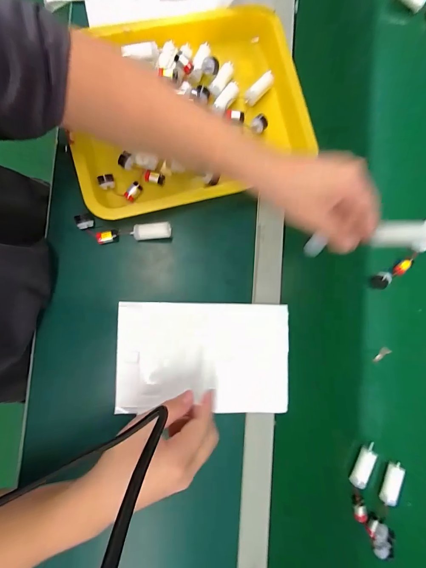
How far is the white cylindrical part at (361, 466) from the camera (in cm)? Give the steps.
Edges: (373, 442), (355, 487)
True size ≈ 7.1 cm
Size in pixels = sqrt((373 - 355)^2 + (487 - 442)^2) = 48 px
Focal length ≈ 280 px
Depth = focal length * true size / size in pixels = 280 * 7.1 / 48 = 41.4 cm
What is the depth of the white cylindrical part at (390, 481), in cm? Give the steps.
Edges: (398, 462), (386, 506)
True size ≈ 6.5 cm
Size in pixels = sqrt((398 - 386)^2 + (506 - 462)^2) = 46 px
Depth = focal length * true size / size in pixels = 280 * 6.5 / 46 = 39.6 cm
